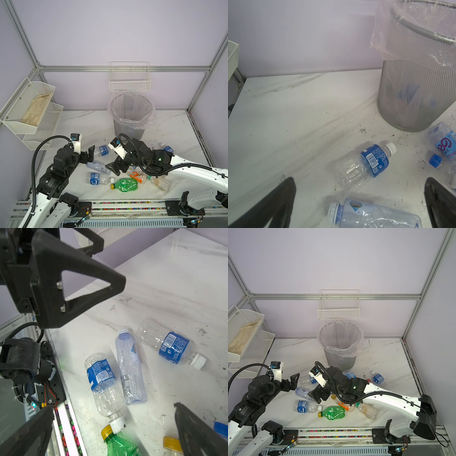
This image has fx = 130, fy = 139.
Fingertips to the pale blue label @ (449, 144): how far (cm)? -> Roughly 35.6 centimeters.
